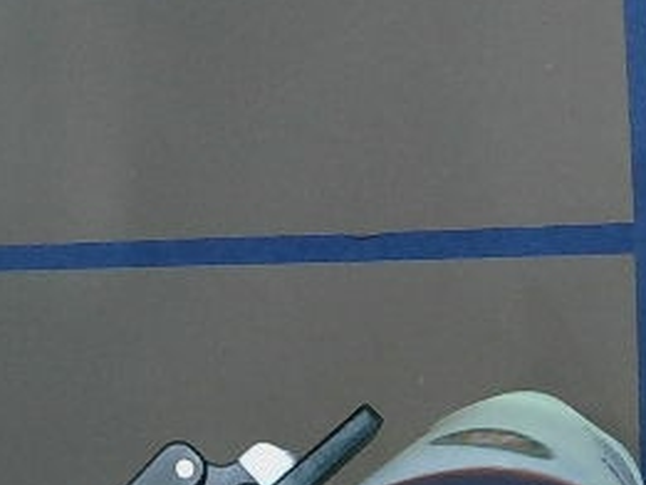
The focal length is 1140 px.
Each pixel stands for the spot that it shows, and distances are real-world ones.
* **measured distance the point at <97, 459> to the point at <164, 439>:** 29 millimeters
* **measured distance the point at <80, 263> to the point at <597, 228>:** 190 millimeters
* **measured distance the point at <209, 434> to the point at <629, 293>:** 156 millimeters
